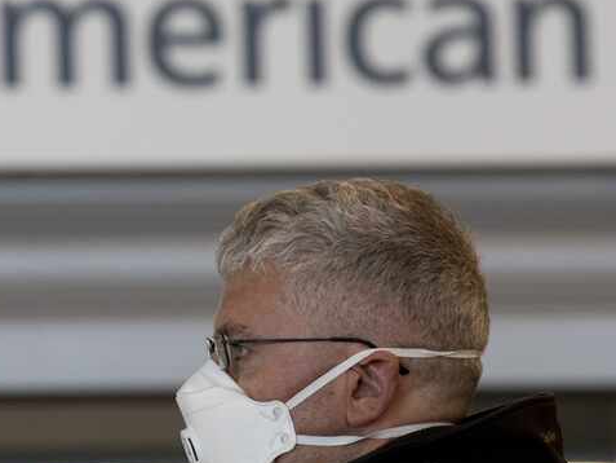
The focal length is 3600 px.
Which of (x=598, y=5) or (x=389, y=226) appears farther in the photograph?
(x=598, y=5)

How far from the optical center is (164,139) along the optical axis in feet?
26.4

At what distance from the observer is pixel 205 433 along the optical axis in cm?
407

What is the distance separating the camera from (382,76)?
26.6 feet

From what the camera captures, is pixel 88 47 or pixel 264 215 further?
pixel 88 47

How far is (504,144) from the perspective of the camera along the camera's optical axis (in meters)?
8.12

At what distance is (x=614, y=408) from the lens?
8.97 meters

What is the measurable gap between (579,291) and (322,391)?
4510 millimetres

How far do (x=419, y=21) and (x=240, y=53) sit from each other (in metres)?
0.41

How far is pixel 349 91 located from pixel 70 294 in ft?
2.61

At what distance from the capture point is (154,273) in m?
8.24

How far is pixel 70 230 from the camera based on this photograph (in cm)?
822

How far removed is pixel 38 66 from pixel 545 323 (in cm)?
133

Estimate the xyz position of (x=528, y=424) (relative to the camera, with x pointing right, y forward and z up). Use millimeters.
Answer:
(228, 3724, -200)

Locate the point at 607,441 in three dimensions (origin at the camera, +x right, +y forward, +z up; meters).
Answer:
(0.75, 9.04, -0.53)

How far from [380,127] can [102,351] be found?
830 mm

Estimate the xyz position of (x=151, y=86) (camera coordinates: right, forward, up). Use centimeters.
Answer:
(-35, 805, 33)

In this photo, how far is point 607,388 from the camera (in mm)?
8417

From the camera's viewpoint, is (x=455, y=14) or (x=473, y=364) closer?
(x=473, y=364)

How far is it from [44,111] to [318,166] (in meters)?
0.62

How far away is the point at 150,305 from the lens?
8.24 metres
